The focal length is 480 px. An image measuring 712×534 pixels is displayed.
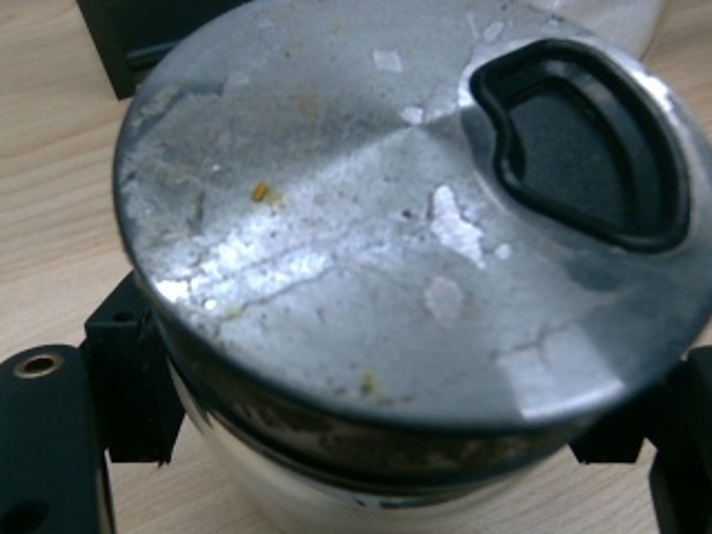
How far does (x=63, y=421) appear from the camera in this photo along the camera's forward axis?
0.060 m

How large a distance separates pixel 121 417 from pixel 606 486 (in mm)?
134

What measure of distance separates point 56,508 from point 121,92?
204 mm

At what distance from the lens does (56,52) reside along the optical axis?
0.234 meters

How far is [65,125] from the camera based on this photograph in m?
0.204

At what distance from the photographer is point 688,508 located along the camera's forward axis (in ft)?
0.232

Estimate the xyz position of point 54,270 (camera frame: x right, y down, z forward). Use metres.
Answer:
(-0.107, 0.001, 0.162)

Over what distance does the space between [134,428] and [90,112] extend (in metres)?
0.184

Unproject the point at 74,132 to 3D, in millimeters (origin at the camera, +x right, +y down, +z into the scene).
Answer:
(-124, -59, 202)

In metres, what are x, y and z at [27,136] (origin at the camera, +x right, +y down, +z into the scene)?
(-0.143, -0.057, 0.198)

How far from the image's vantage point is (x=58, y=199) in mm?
181

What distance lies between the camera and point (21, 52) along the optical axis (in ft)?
0.761

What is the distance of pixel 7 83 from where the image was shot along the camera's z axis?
0.713ft

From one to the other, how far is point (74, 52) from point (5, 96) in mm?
43

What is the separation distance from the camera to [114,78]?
0.201m

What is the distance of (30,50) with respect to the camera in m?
0.233
